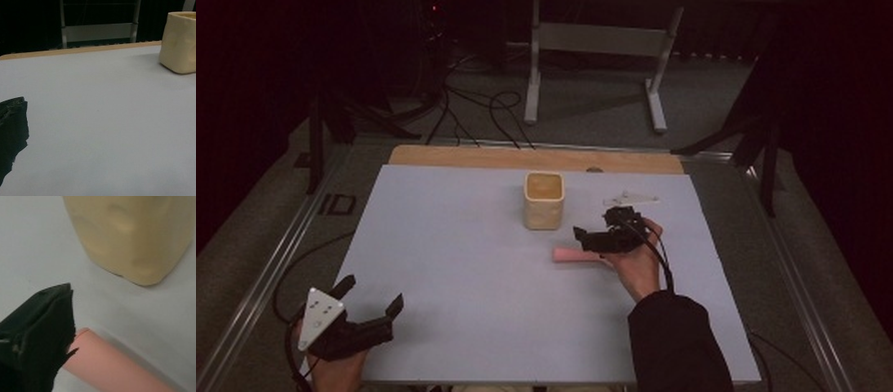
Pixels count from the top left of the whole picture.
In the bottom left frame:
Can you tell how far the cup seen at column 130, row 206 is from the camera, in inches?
5.9 inches

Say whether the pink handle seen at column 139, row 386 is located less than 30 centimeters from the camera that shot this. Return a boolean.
true

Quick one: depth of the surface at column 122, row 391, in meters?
0.163 meters

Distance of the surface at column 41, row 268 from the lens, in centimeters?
26.6 centimeters

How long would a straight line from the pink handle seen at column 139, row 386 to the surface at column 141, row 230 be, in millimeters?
96 millimeters

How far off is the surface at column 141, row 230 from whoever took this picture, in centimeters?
16.4 centimeters

